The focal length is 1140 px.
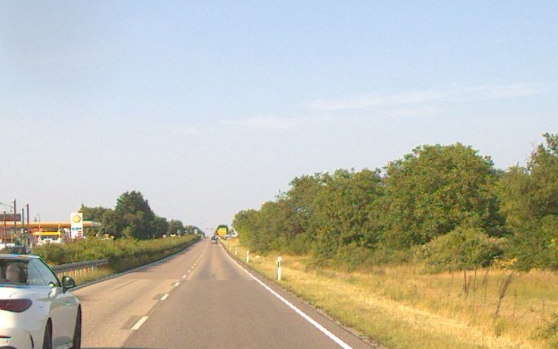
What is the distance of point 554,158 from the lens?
57.9 meters

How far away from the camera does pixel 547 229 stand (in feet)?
178

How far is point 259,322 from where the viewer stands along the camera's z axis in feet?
74.8

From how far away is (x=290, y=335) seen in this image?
19.4 metres

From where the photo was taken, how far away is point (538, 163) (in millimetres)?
58048

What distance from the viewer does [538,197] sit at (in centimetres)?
5595

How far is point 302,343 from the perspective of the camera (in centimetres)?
1788

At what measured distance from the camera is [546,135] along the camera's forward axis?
5751 cm

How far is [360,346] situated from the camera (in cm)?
1736
